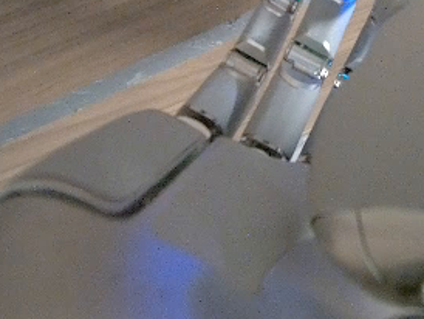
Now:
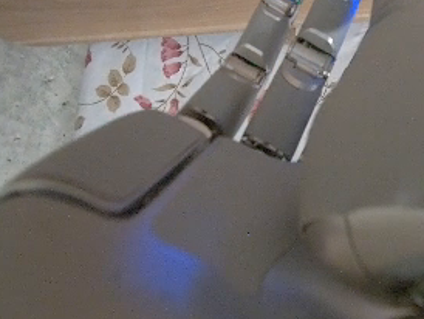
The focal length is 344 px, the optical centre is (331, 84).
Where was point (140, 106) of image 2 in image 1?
hidden
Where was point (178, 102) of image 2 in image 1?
hidden
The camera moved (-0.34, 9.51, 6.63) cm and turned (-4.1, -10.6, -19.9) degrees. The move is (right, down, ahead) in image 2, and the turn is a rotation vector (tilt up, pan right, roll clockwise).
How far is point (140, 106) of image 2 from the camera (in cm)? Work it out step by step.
Match in image 1: hidden, so can't triangulate
Depth by eye ~ 43.7 cm
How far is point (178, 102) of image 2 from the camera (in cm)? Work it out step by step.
Match in image 1: hidden, so can't triangulate
Depth by eye ~ 43.1 cm
